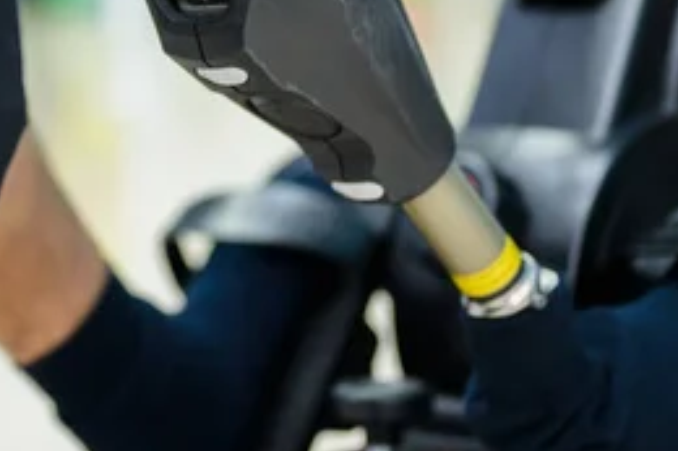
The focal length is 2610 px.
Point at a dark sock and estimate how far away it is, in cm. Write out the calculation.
Location: (183, 371)
Endpoints: (89, 449), (322, 261)
Apparent span = sqrt((322 - 89)^2 + (449 - 261)^2) = 299 px
Real span: about 20.1 cm
Distance = focal length * real span / apparent span = 2610 * 20.1 / 299 = 175.5 cm
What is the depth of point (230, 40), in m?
1.407
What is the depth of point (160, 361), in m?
1.741
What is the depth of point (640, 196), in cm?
180.0
